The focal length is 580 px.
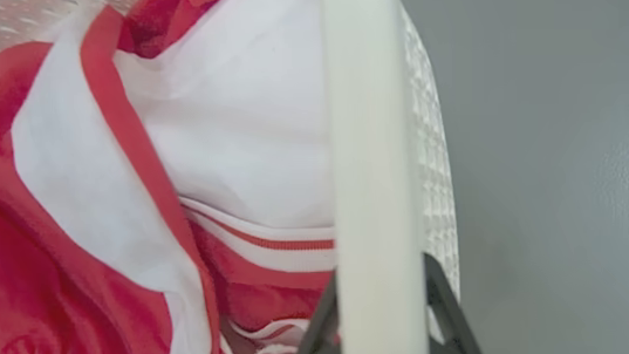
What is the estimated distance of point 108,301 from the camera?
221mm

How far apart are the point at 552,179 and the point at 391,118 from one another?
0.146 m

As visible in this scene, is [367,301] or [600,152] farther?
[600,152]

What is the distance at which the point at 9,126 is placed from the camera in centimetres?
20.7

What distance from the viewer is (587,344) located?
19.1cm

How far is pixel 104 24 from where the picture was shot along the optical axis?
0.684 ft

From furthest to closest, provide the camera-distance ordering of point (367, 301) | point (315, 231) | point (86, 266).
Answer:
point (86, 266), point (315, 231), point (367, 301)

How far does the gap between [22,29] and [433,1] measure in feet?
0.512

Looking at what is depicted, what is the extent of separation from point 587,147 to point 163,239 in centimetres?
14.9

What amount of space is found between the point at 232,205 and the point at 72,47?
0.073 meters

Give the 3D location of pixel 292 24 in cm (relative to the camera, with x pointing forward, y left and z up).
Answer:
(19.1, 0.6, 4.9)

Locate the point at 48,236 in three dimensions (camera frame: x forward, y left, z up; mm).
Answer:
(213, 95, -21)

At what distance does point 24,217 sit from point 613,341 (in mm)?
212

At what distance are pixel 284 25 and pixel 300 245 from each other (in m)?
0.072

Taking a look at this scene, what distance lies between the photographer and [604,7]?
0.196 m

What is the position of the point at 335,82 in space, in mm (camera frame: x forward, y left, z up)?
(76, -3, 12)

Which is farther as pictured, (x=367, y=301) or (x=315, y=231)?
(x=315, y=231)

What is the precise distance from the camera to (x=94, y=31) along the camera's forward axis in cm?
20.4

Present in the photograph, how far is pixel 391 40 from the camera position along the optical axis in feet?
0.250

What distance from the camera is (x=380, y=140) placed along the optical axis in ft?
0.242

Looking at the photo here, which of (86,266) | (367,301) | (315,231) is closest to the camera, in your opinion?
(367,301)

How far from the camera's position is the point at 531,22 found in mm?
205
